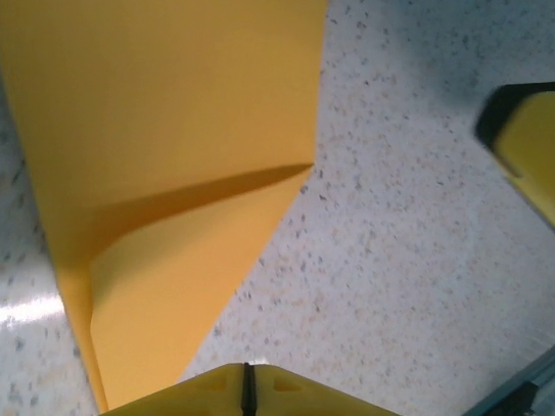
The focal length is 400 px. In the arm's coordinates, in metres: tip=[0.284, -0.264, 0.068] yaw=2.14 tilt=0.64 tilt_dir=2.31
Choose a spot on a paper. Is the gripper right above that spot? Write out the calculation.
Paper: at (164, 109)
Going straight down, the gripper lands at: (155, 292)
Gap right in the picture ≈ 0.007 m
Gap up in the picture ≈ 0.059 m
Picture right, in the arm's axes = (cos(yaw), sin(yaw)) = (cos(2.14), sin(2.14)) = (-0.539, 0.842)
Picture up, in the arm's axes = (-sin(yaw), cos(yaw)) = (-0.842, -0.539)
Move = gap right × picture right + gap up × picture up = 0.007 × (-0.539, 0.842) + 0.059 × (-0.842, -0.539) = (-0.053, -0.026) m
Target = tip + move = (0.284, -0.264) + (-0.053, -0.026) = (0.231, -0.290) m
Distance to move = √((-0.053)² + (-0.026)²) = 0.059 m
Lined up (within 0.02 m)? 0.059 ≥ 0.02, so no
